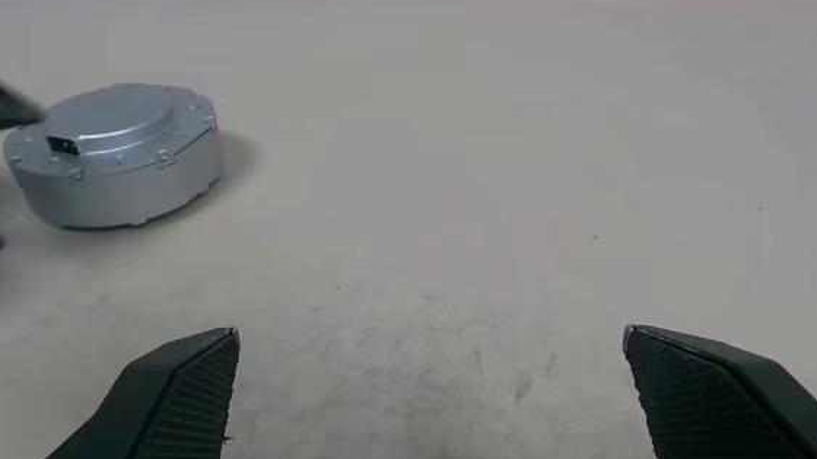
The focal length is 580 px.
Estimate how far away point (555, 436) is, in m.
0.16
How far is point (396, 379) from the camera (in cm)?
18.1
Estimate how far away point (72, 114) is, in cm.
24.5
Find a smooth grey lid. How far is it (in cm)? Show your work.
Position in the image: (111, 118)
Opposite edges: (47, 134), (172, 103)
Size in pixels = √((172 - 47)² + (134 - 103)²) = 129 px
Actual size ≈ 5.1 cm
Distance = focal length · actual size / size in pixels = 580 · 5.1 / 129 = 22.9 cm
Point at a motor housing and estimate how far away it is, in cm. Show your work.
Position in the image: (123, 184)
Opposite edges: (21, 189), (216, 124)
Size in pixels = √((216 - 21)² + (189 - 124)²) = 206 px
Actual size ≈ 8.5 cm
Distance = focal length · actual size / size in pixels = 580 · 8.5 / 206 = 23.9 cm
